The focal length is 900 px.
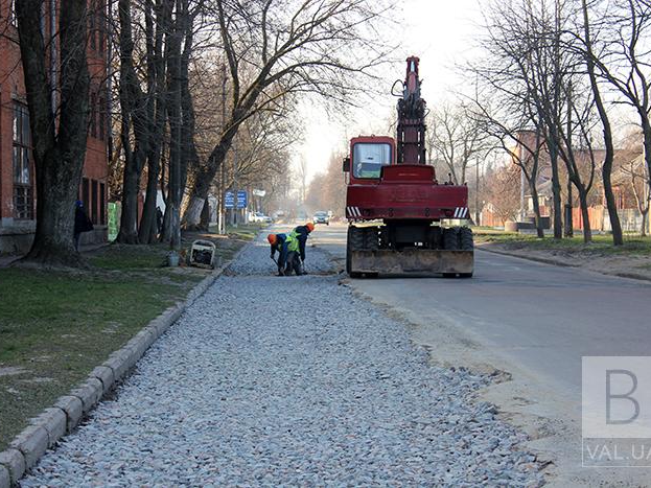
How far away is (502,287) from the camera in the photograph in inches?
753

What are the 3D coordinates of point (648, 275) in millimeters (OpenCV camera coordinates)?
(7879, 765, 22122)

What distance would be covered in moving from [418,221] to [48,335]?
12.4 m

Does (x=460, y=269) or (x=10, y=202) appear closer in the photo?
(x=460, y=269)

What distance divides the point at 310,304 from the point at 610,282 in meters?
8.23

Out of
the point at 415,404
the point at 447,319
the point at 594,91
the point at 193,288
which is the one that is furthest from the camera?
the point at 594,91

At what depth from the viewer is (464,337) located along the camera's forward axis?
38.3 ft

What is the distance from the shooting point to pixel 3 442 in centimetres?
578

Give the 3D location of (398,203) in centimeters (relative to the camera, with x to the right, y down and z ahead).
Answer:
(169, -94, 2087)

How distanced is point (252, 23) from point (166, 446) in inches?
470

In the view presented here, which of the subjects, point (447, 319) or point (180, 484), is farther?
point (447, 319)

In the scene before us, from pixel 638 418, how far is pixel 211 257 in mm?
19103

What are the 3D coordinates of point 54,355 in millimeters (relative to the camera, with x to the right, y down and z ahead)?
(-2776, 1147, 9253)

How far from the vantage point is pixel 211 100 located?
4003 cm

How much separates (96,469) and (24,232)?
22392 mm

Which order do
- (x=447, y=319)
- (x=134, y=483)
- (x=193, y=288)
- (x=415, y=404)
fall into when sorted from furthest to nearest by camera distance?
(x=193, y=288), (x=447, y=319), (x=415, y=404), (x=134, y=483)

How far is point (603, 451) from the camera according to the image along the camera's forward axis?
232 inches

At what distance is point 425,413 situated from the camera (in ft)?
24.7

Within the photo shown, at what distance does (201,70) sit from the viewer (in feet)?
110

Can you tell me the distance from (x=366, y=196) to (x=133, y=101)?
6642 millimetres

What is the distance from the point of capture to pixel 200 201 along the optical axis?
4165cm

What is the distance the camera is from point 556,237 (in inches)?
1638

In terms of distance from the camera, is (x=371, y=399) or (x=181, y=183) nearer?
(x=371, y=399)
